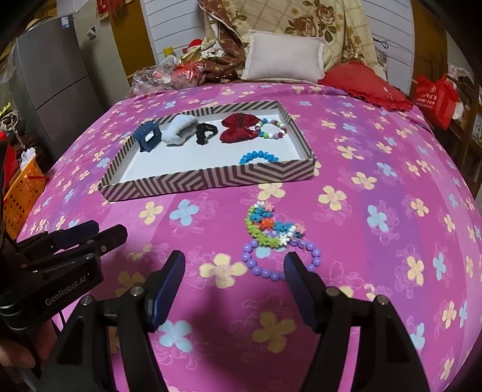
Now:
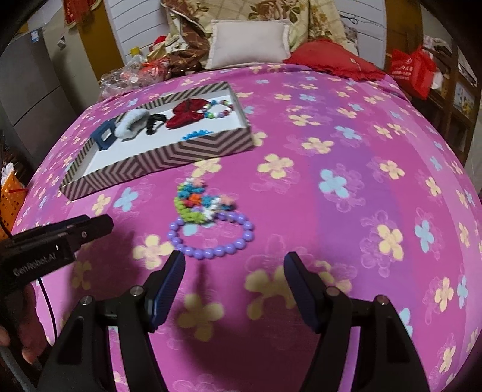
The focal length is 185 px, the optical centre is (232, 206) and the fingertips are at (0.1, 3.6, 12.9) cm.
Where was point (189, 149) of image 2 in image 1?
[257, 172]
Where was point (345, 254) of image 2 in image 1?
[384, 279]
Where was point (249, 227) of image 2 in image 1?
[318, 254]
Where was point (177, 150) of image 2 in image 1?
[246, 171]
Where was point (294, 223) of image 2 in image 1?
[350, 252]
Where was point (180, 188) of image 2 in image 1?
[251, 211]
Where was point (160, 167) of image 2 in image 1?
[223, 184]
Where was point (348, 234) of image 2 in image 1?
[386, 263]
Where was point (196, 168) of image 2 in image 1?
[261, 191]
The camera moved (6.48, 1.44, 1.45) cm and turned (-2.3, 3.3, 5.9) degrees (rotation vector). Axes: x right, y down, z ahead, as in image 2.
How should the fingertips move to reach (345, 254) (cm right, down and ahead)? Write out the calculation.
In image 1: (384, 279)
Lens distortion: too large to triangulate
Depth by eye ≈ 13.2 cm
Right of the camera ≈ 9.6 cm
Down from the camera ≈ 4.1 cm
Offset = (right, down, depth) − fingertips = (9.6, 4.1, 13.2) − (0.1, 3.6, 12.9) = (9.5, 0.5, 0.3) cm
Between the fingers? no
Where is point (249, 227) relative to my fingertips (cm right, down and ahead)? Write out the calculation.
In image 1: (318, 254)
Lens distortion: too large to triangulate
Depth by eye ≈ 15.7 cm
Right of the camera = (x − centre x) × depth / focal length = (249 − 232) × 15.7 / 185 = 1.4 cm
Down from the camera = (y − centre y) × depth / focal length = (227 − 206) × 15.7 / 185 = 1.8 cm
Offset = (right, down, depth) − fingertips = (1.4, 1.8, 15.7) − (0.1, 3.6, 12.9) = (1.3, -1.8, 2.8) cm
Between the fingers? no
